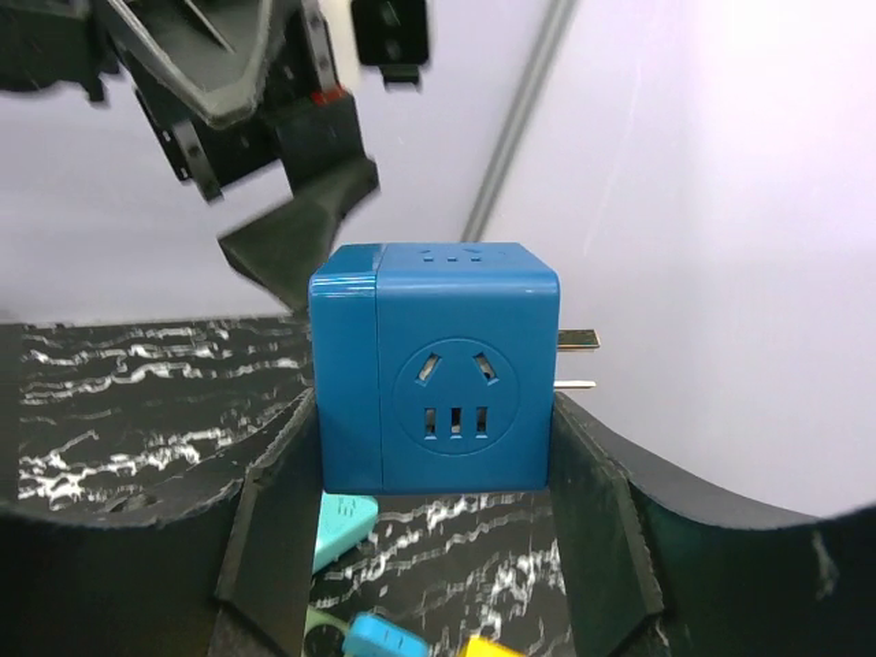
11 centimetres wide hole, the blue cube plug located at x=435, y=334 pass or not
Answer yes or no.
Yes
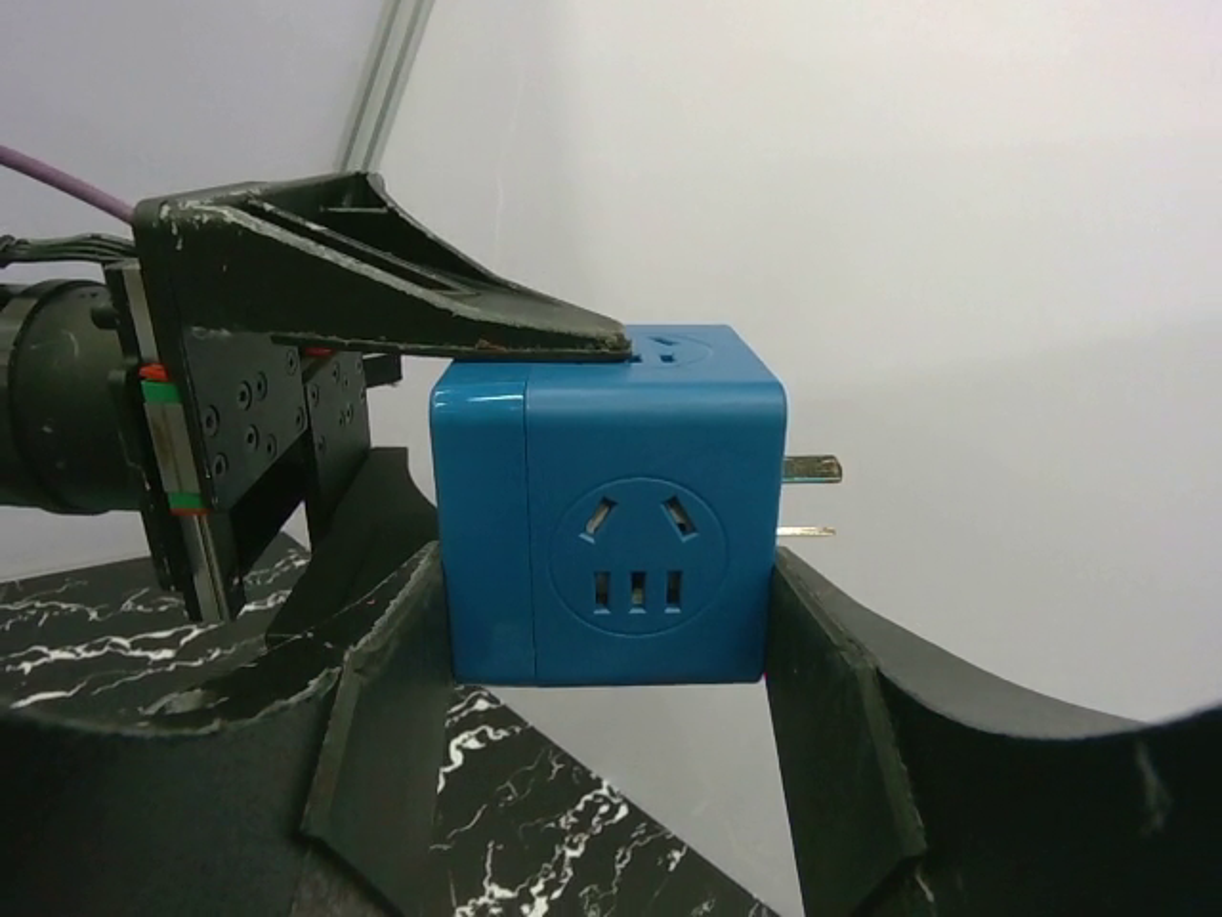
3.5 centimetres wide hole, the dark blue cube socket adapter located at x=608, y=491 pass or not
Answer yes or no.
No
